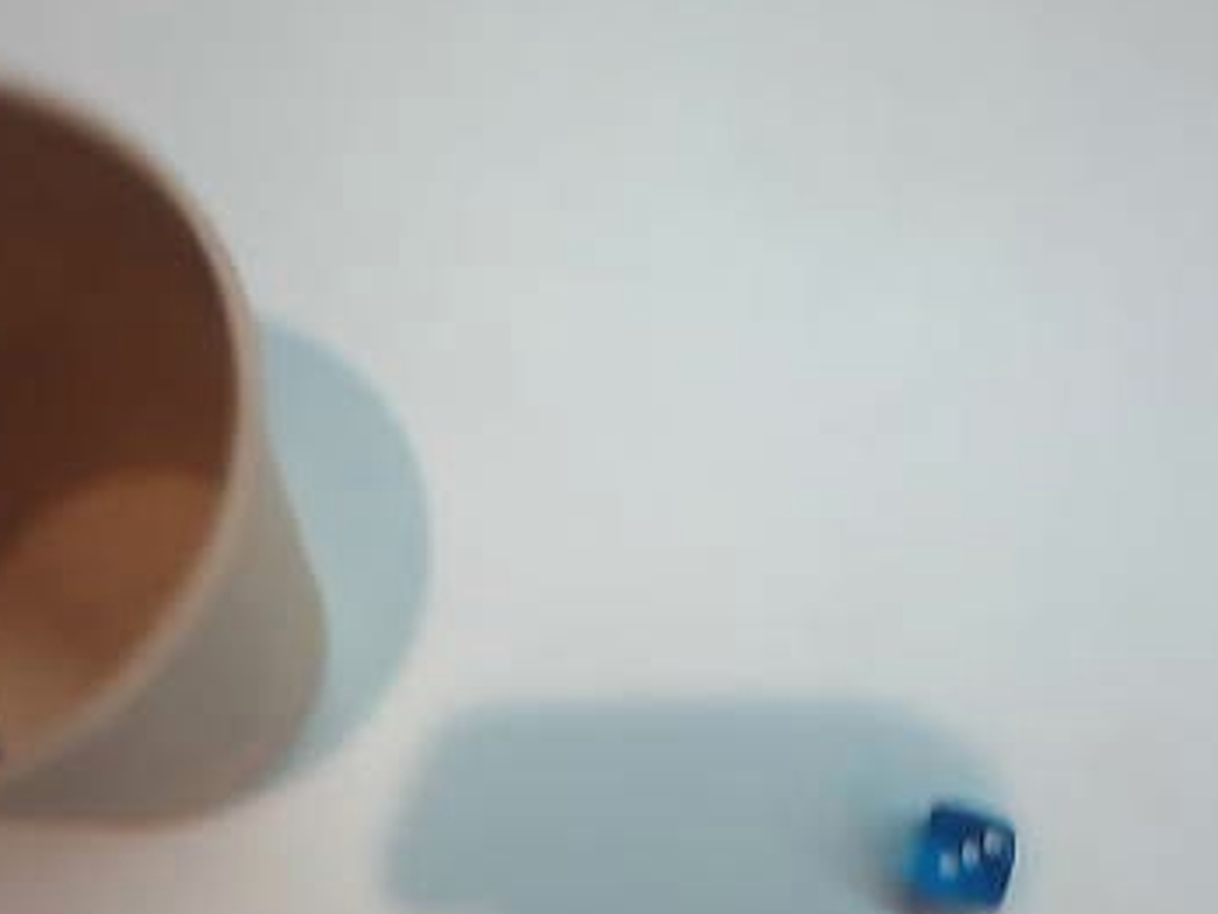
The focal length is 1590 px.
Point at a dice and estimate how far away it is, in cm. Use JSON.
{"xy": [967, 849], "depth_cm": 22.1}
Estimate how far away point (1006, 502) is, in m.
0.249
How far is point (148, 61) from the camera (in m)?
0.285
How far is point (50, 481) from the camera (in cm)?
24.6
